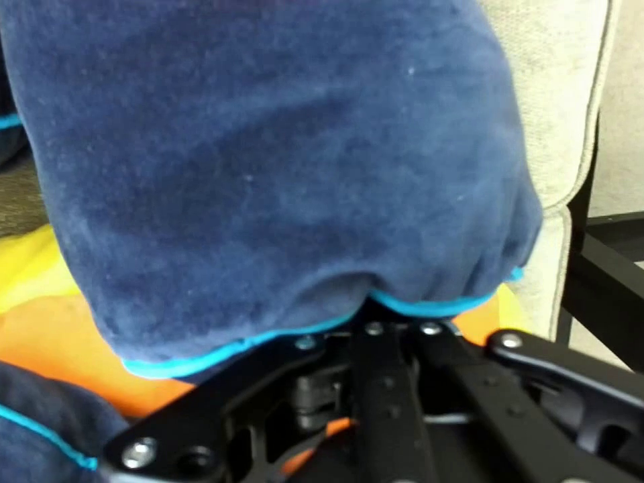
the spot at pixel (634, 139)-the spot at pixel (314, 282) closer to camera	the spot at pixel (314, 282)
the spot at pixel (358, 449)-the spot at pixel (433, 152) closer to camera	the spot at pixel (358, 449)
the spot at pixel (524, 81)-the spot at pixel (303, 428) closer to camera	the spot at pixel (303, 428)
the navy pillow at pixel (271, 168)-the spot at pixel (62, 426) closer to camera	the navy pillow at pixel (271, 168)
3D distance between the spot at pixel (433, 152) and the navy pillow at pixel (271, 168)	37 mm
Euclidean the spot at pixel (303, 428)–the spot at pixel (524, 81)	336 mm
